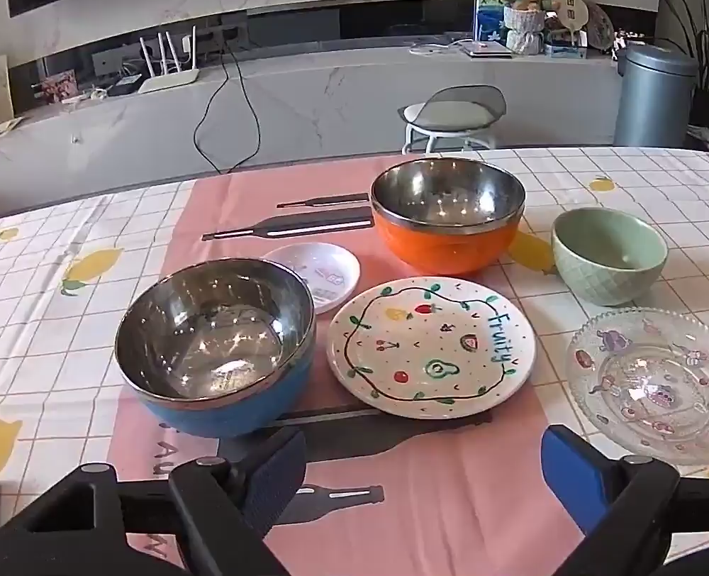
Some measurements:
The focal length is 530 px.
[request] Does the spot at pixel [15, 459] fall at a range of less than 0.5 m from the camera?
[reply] yes
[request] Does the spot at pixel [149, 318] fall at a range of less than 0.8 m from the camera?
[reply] yes
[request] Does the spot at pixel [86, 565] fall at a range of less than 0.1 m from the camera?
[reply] yes
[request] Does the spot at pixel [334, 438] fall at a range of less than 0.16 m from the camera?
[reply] no
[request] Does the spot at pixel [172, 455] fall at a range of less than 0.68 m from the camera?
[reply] yes
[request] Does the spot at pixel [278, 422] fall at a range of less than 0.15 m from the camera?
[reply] no
